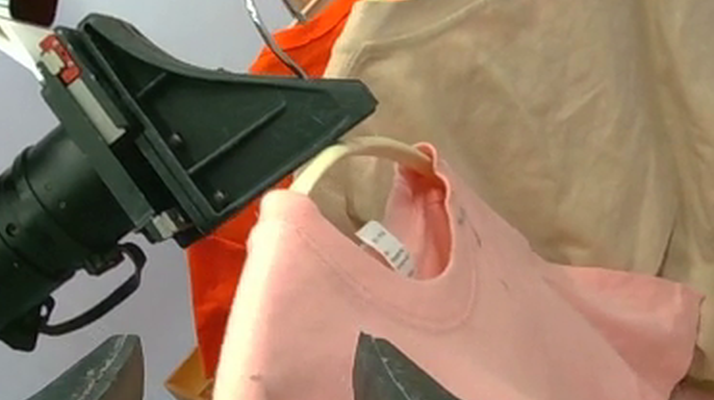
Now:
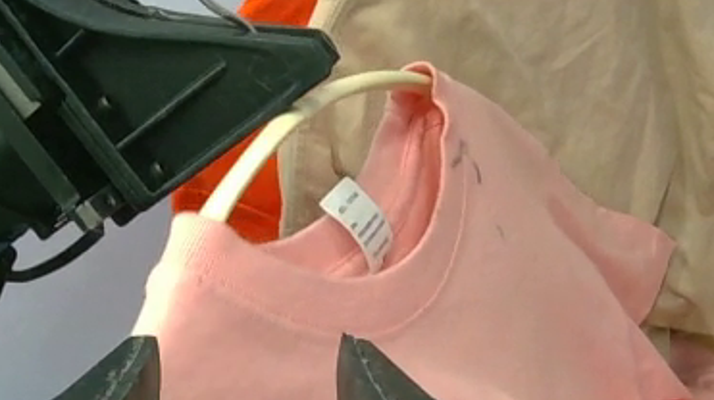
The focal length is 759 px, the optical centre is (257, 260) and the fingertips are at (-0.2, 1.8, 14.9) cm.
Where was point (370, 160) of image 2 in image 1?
[388, 213]
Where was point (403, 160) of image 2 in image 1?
[413, 222]
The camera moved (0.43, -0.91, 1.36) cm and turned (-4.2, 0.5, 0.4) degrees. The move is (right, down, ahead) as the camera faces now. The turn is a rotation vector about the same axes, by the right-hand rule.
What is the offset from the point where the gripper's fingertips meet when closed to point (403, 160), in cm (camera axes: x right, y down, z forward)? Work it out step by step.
Match in image 1: (413, 222)
Lens distortion: small
Without the rotation = (413, 222) rotated by (4.2, -0.5, -0.4) degrees = (407, 165)
Shift in y = 165 - 160 = 5 px, too small to triangulate
Depth by eye ≈ 30.9 cm
Right of the camera = (x - centre x) * depth / focal length = (403 - 257) * 30.9 / 759 = 5.9 cm
Down from the camera = (y - centre y) * depth / focal length = (160 - 260) * 30.9 / 759 = -4.1 cm
From the fingertips = (right, down, depth) - fingertips = (5.9, -4.1, 30.9) - (-0.2, 1.8, 14.9) = (6.1, -5.9, 16.0) cm
Is that point where the fingertips would close? no
